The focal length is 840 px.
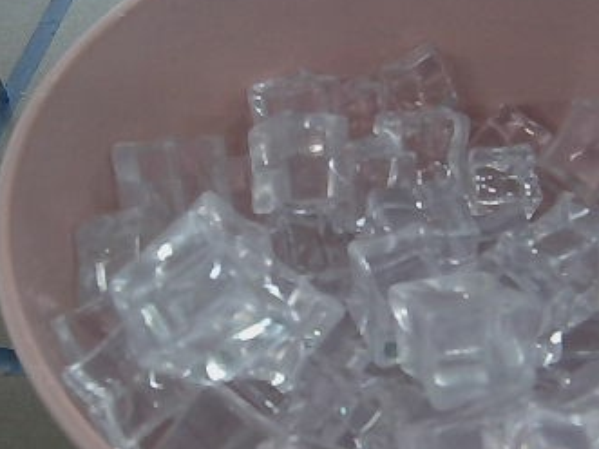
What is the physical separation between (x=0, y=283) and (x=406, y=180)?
4.79 inches

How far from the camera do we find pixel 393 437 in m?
0.177

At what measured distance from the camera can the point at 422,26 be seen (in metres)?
0.257

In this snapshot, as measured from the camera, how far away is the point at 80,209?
0.200 m

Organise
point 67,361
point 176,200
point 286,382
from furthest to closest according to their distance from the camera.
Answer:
point 176,200, point 286,382, point 67,361

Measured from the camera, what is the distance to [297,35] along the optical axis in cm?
25.1

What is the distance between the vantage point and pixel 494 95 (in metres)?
0.264

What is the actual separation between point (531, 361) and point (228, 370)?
2.66 inches

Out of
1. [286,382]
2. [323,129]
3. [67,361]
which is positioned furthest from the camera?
[323,129]

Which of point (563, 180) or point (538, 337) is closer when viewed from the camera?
point (538, 337)

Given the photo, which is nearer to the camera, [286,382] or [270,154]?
[286,382]

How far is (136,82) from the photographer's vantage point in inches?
8.68

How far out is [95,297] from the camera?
0.189 m

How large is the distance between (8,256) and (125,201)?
5.9 centimetres

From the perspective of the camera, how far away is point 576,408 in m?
0.177

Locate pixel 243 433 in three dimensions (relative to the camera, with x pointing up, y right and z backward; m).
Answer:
(-0.041, -0.011, -0.162)

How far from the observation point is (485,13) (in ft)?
0.832

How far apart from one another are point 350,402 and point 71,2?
288mm

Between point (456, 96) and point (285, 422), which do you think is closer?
point (285, 422)

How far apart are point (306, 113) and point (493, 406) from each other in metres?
0.105

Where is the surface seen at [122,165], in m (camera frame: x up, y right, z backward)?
(0.015, -0.045, -0.216)

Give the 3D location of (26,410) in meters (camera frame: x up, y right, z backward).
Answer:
(-0.055, -0.081, -0.245)

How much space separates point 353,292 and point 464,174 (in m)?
0.057
